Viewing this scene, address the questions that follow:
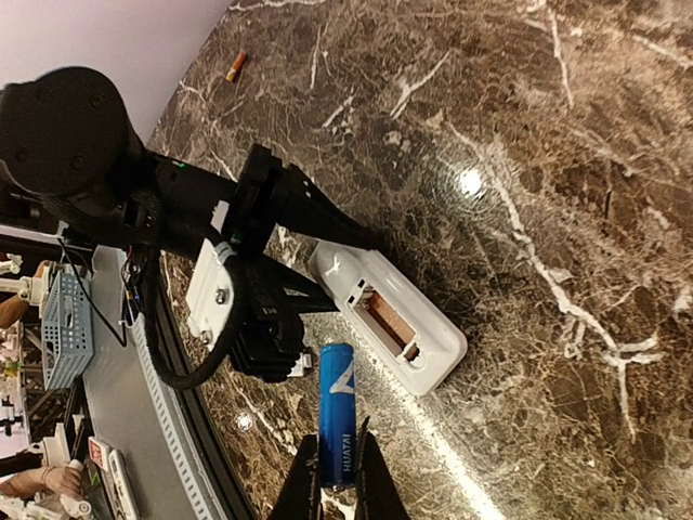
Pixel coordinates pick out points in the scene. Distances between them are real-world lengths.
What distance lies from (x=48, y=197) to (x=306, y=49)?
12.81 inches

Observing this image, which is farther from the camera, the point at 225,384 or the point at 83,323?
the point at 83,323

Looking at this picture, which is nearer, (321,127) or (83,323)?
(321,127)

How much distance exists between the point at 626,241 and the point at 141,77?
740mm

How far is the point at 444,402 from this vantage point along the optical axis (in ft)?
0.701

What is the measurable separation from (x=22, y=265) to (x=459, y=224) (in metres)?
1.506

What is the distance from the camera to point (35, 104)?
0.107 metres

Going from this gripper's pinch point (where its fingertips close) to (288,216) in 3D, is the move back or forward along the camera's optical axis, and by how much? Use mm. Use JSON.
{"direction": "forward", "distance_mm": 106}

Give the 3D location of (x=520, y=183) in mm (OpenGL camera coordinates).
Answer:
(112, 47, -203)

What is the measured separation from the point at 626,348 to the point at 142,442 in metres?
0.600

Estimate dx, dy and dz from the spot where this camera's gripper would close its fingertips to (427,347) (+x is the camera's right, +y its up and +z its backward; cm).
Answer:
(5.2, 0.2, -11.3)

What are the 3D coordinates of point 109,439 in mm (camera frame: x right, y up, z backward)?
(-441, -347, -573)

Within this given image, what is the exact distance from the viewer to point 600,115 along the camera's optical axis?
0.173 m

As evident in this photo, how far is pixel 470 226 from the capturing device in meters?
0.221

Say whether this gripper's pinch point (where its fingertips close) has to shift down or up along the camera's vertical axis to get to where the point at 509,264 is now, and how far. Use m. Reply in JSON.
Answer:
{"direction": "up", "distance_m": 0.050}

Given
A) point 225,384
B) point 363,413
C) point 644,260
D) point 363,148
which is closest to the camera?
point 644,260

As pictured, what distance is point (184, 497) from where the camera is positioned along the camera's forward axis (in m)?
0.381

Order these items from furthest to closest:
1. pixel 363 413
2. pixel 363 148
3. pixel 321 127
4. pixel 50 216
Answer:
1. pixel 321 127
2. pixel 363 148
3. pixel 363 413
4. pixel 50 216

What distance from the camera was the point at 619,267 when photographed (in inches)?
6.31

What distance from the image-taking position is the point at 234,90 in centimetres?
43.8

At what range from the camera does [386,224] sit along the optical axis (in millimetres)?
262

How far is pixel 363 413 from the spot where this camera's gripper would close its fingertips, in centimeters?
16.7

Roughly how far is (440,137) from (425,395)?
17.5cm

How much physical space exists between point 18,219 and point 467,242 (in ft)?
0.908

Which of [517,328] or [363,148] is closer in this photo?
[517,328]

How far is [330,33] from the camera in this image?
1.100ft

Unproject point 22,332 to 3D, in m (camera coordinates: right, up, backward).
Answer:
(-2.889, -0.654, -2.521)
